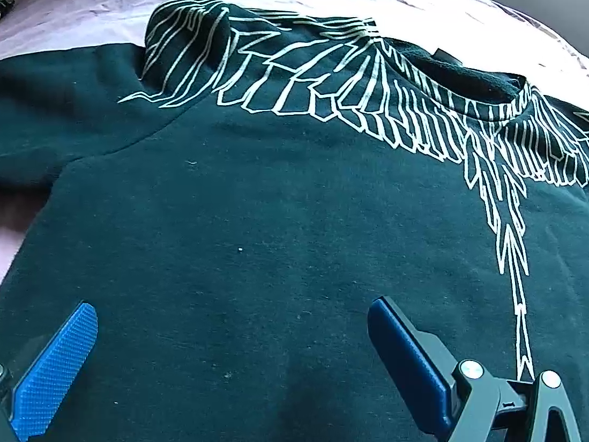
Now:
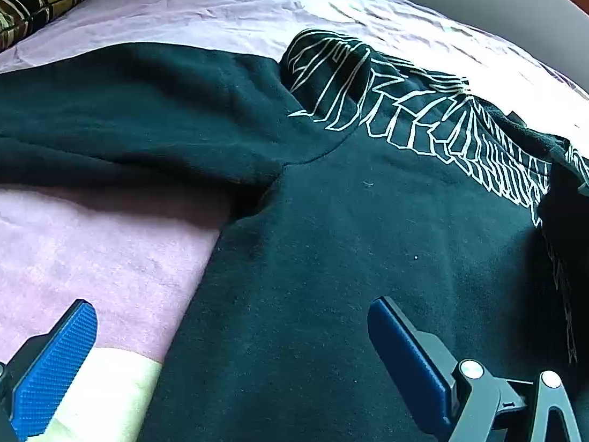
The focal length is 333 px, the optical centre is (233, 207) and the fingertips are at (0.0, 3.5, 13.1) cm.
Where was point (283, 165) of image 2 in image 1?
[70, 161]
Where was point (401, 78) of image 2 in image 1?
[276, 31]
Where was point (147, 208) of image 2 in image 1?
out of view
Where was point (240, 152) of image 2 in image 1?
[42, 153]
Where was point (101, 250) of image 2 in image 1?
out of view
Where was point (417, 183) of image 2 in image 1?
[274, 151]
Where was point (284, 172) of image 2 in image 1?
[67, 169]
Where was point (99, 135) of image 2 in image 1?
out of view
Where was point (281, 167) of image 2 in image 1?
[67, 163]
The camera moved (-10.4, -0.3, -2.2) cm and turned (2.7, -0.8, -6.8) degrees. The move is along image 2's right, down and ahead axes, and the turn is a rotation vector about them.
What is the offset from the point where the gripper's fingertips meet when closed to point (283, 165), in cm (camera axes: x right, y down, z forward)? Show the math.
Same point in image 1: (70, 161)
Lens distortion: large, but it has little effect on this depth
With the camera's turn undone = (70, 161) rotated by (-2.7, 0.8, 6.8) degrees = (82, 159)
Disparity in x = 82 − 283 = -201 px
Pixels from centre = 82 − 233 = -151 px
Depth = (focal length × move right − pixels from centre × move ahead) ÷ disparity = (333 × (-10.4) − (-151) × (-2.2)) ÷ (-201) = (-3463.2 − 332.2) ÷ (-201) = -3795.4 ÷ (-201) = 18.9 cm
Right of the camera = (x − centre x) × depth ÷ focal length = (283 − 233) × 18.9 ÷ 333 = 2.8 cm
Down from the camera = (y − centre y) × depth ÷ focal length = (165 − 207) × 18.9 ÷ 333 = -2.4 cm
Offset = (right, down, depth) − fingertips = (2.8, -2.4, 18.9) − (0.0, 3.5, 13.1) = (2.8, -5.9, 5.8) cm
Between the fingers? no
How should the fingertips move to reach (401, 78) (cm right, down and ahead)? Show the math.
Same point in image 1: (276, 31)
Lens distortion: too large to triangulate
Estimated depth ≈ 26.7 cm
Right of the camera ≈ 15.8 cm
Down from the camera ≈ -12.2 cm
Offset = (right, down, depth) − fingertips = (15.8, -12.2, 26.7) − (0.0, 3.5, 13.1) = (15.8, -15.7, 13.6) cm
Between the fingers? no
